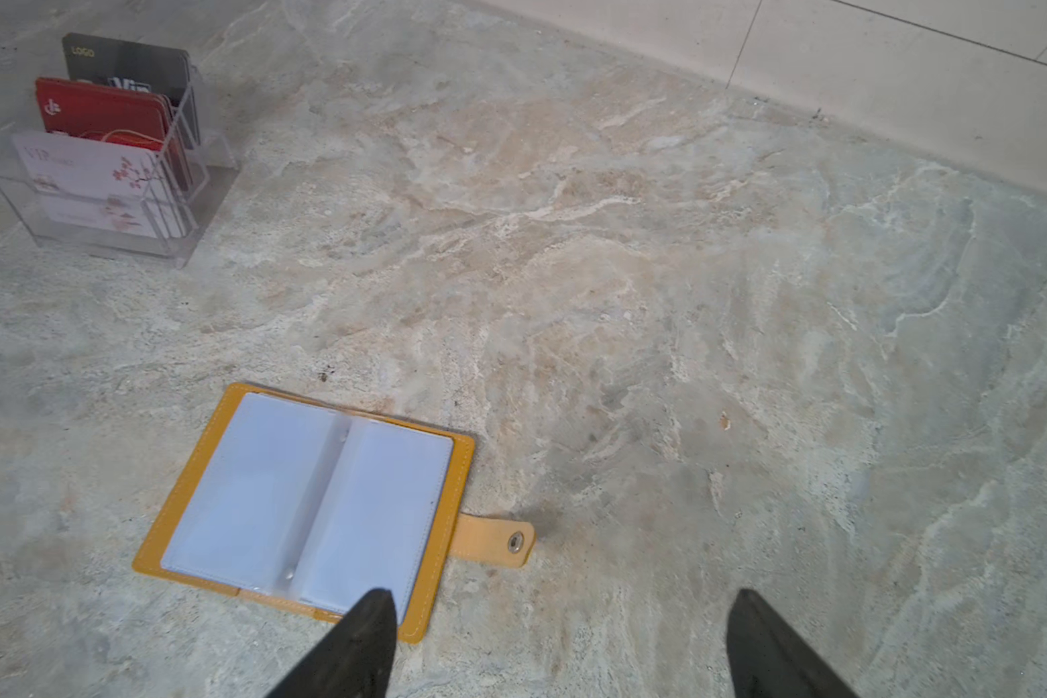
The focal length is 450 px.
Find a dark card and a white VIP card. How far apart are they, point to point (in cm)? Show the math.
Dark card: at (125, 64), depth ≈ 31.1 cm
White VIP card: at (112, 173), depth ≈ 30.1 cm
Difference across the image ≈ 7.3 cm
Depth difference = 31.1 − 30.1 = 1.0 cm
Total distance = √(difference across the image² + depth difference²) = √(7.3² + 1.0²) = 7.4 cm
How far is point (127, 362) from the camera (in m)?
0.294
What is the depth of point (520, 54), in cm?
43.9
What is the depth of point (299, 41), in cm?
43.1
